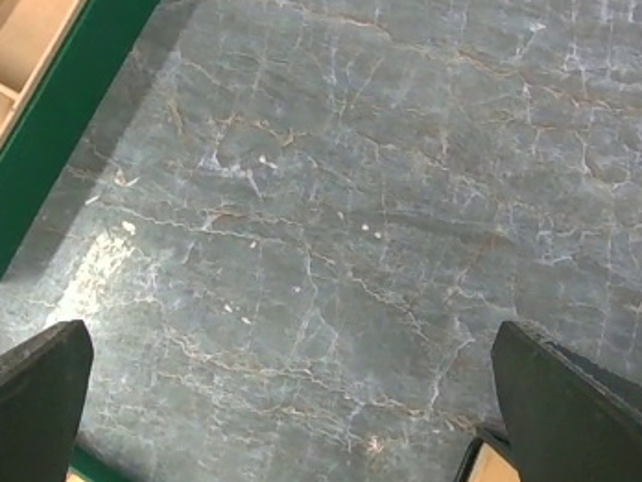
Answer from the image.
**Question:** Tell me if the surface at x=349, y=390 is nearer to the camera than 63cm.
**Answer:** yep

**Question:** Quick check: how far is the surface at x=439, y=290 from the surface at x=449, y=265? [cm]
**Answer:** 1.3

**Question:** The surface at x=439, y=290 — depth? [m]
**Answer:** 0.350

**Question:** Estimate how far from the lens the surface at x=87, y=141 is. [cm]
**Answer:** 36.2

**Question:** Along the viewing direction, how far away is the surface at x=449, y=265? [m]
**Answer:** 0.351

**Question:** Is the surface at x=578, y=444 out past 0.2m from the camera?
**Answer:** nope

